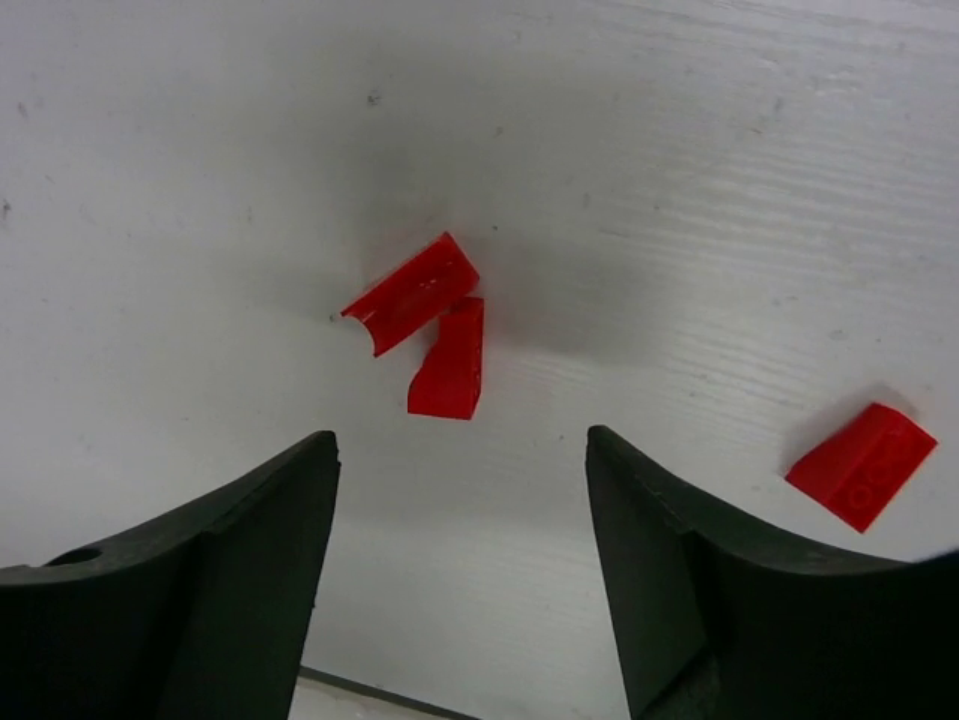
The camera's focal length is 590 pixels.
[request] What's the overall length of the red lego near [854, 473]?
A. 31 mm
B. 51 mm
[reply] A
